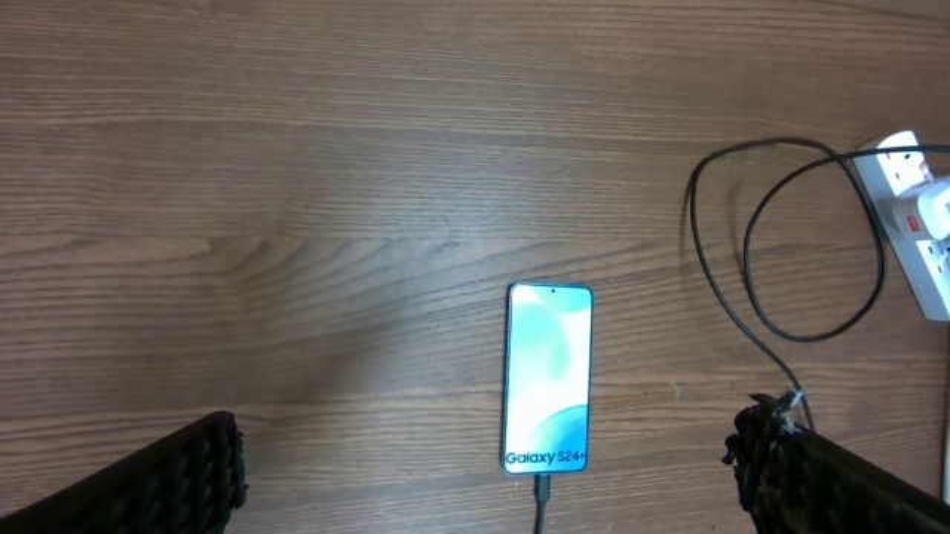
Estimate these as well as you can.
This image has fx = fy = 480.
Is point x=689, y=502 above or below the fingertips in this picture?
below
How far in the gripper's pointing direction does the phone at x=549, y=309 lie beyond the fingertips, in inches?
approx. 11.0 in
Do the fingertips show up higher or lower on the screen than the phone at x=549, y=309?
lower
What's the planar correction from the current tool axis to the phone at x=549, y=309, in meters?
right: 0.062 m, then down: 0.138 m
